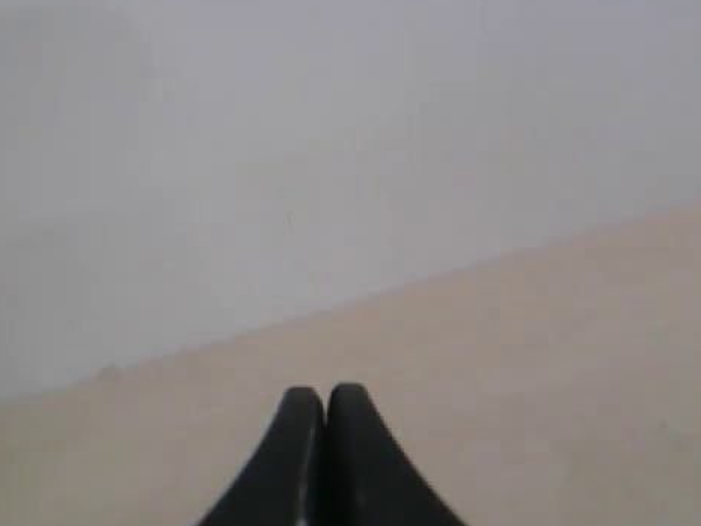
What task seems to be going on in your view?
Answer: No task is clear, as the view shows only your gripper in front of a plain beige area and a grey background.
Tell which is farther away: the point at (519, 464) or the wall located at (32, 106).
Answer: wall located at (32, 106)
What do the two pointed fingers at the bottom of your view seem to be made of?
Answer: Dark plastic or rubber
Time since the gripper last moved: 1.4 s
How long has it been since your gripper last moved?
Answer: It has been 1.4 s since my gripper last moved.
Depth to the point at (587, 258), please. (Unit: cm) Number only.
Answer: 67.9
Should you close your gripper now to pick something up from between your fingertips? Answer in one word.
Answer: No
